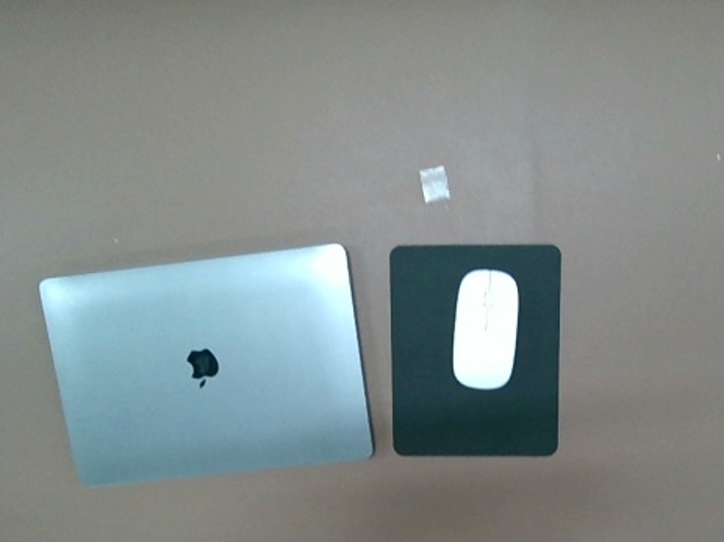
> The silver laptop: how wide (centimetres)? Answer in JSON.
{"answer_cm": 21}
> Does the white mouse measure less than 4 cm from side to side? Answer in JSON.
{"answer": false}
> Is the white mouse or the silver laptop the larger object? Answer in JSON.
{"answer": "silver laptop"}
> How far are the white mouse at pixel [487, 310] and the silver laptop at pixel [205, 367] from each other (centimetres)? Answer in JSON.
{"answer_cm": 28}
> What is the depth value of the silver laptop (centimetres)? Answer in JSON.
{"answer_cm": 59}
